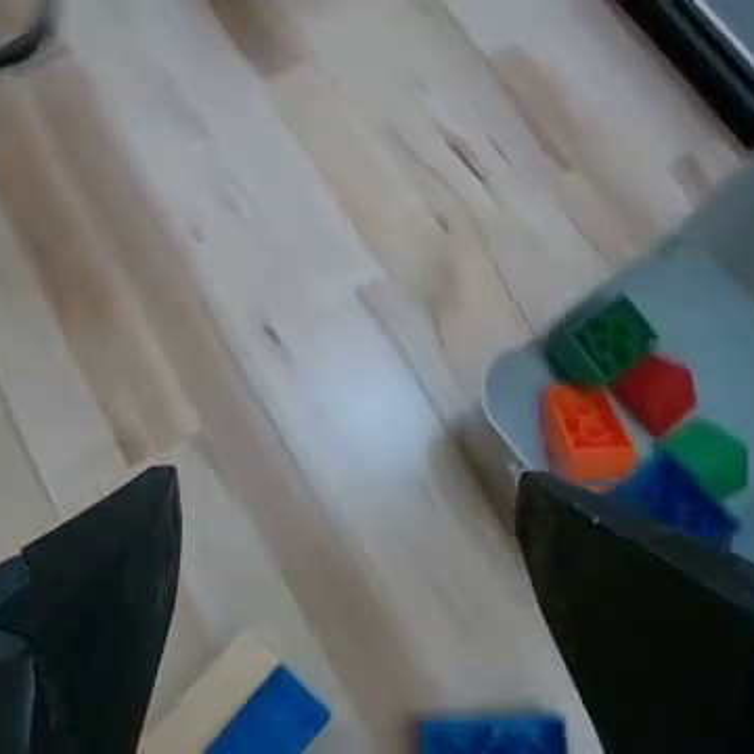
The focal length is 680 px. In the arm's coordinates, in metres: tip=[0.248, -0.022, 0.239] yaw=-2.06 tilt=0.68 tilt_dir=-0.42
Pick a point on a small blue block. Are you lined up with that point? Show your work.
Small blue block: pixel (277, 723)
Going straight down, the gripper lands at: (339, 570)
Gap right in the image ≈ -0.030 m
Gap up in the image ≈ -0.069 m
Image right, in the arm's axes = (cos(yaw), sin(yaw)) = (cos(-2.06), sin(-2.06)) = (-0.470, -0.883)
Image up, in the arm's axes = (-sin(yaw), cos(yaw)) = (0.883, -0.470)
Move = gap right * image right + gap up * image up = -0.030 * (-0.470, -0.883) + (-0.069) * (0.883, -0.470) = (-0.047, 0.059) m
Goal = tip + move = (0.248, -0.022) + (-0.047, 0.059) = (0.201, 0.037) m
Distance to move = sqrt((-0.047)^2 + 0.059^2) = 0.075 m
Lined up (within 0.02 m)? 0.075 >= 0.02, so no
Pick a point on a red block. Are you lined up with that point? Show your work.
Red block: pixel (654, 388)
Going straight down, the gripper lands at: (339, 570)
Gap right in the image ≈ 0.161 m
Gap up in the image ≈ 0.087 m
Image right, in the arm's axes = (cos(yaw), sin(yaw)) = (cos(-2.06), sin(-2.06)) = (-0.470, -0.883)
Image up, in the arm's axes = (-sin(yaw), cos(yaw)) = (0.883, -0.470)
Move = gap right * image right + gap up * image up = 0.161 * (-0.470, -0.883) + 0.087 * (0.883, -0.470) = (0.001, -0.183) m
Goal = tip + move = (0.248, -0.022) + (0.001, -0.183) = (0.249, -0.205) m
Distance to move = sqrt(0.001^2 + (-0.183)^2) = 0.183 m
Lined up (within 0.02 m)? 0.183 >= 0.02, so no
